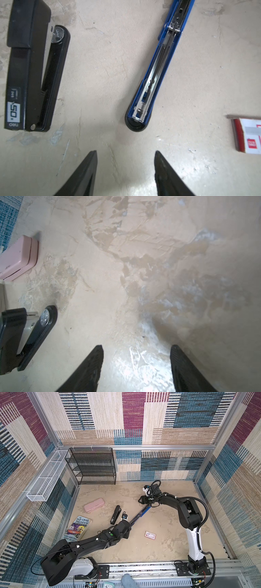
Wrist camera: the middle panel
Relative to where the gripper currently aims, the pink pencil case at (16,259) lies 0.264 meters left and 0.025 meters up.
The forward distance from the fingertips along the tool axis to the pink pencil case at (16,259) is 0.197 meters.
